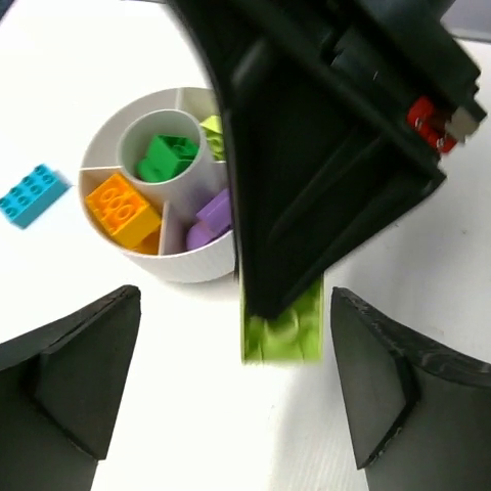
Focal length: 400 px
Prompt: In a mirror-image copy of the picture, is the cyan lego @ (43, 186) farther left than the dark green lego @ (170, 155)?
Response: no

Prompt: To give the cyan lego @ (43, 186) more sideways clearance from the dark green lego @ (170, 155), which way should the cyan lego @ (43, 186) be slid in the image, right or left?
Response: left

